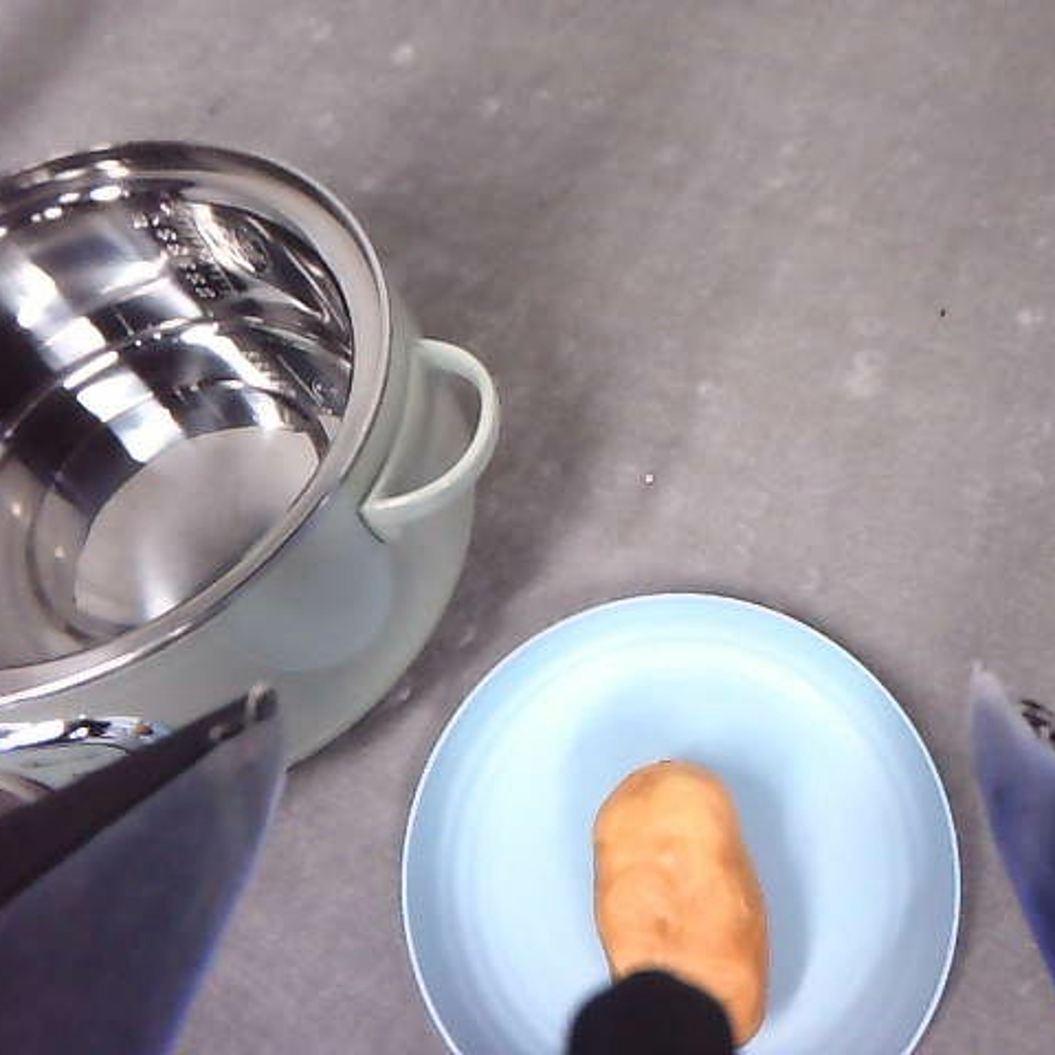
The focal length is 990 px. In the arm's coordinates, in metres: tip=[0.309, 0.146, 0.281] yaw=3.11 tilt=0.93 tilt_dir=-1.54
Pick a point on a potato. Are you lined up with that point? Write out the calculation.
Potato: pixel (678, 891)
Going straight down, the gripper lands at: (674, 966)
Gap right in the image ≈ 0.001 m
Gap up in the image ≈ 0.021 m
Image right, in the arm's axes = (cos(yaw), sin(yaw)) = (cos(3.11), sin(3.11)) = (-1.000, 0.032)
Image up, in the arm's axes = (-sin(yaw), cos(yaw)) = (-0.032, -1.000)
Move = gap right × image right + gap up × image up = 0.001 × (-1.000, 0.032) + 0.021 × (-0.032, -1.000) = (-0.002, -0.021) m
New position = tip + move = (0.309, 0.146) + (-0.002, -0.021) = (0.307, 0.125) m
Distance to move = √((-0.002)² + (-0.021)²) = 0.021 m
Lined up (within 0.02 m)? 0.021 ≥ 0.02, so no
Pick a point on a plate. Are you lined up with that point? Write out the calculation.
Plate: pixel (838, 750)
Going straight down, the gripper lands at: (674, 966)
Gap right in the image ≈ 0.063 m
Gap up in the image ≈ 0.082 m
Image right, in the arm's axes = (cos(yaw), sin(yaw)) = (cos(3.11), sin(3.11)) = (-1.000, 0.032)
Image up, in the arm's axes = (-sin(yaw), cos(yaw)) = (-0.032, -1.000)
Move = gap right × image right + gap up × image up = 0.063 × (-1.000, 0.032) + 0.082 × (-0.032, -1.000) = (-0.066, -0.080) m
New position = tip + move = (0.309, 0.146) + (-0.066, -0.080) = (0.243, 0.066) m
Distance to move = √((-0.066)² + (-0.080)²) = 0.104 m
Lined up (within 0.02 m)? 0.104 ≥ 0.02, so no
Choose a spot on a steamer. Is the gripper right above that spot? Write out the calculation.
Steamer: pixel (137, 420)
Going straight down, the gripper lands at: (674, 966)
Gap right in the image ≈ -0.246 m
Gap up in the image ≈ 0.233 m
Image right, in the arm's axes = (cos(yaw), sin(yaw)) = (cos(3.11), sin(3.11)) = (-1.000, 0.032)
Image up, in the arm's axes = (-sin(yaw), cos(yaw)) = (-0.032, -1.000)
Move = gap right × image right + gap up × image up = -0.246 × (-1.000, 0.032) + 0.233 × (-0.032, -1.000) = (0.239, -0.241) m
New position = tip + move = (0.309, 0.146) + (0.239, -0.241) = (0.548, -0.095) m
Distance to move = √(0.239² + (-0.241)²) = 0.339 m
Lined up (within 0.02 m)? 0.339 ≥ 0.02, so no
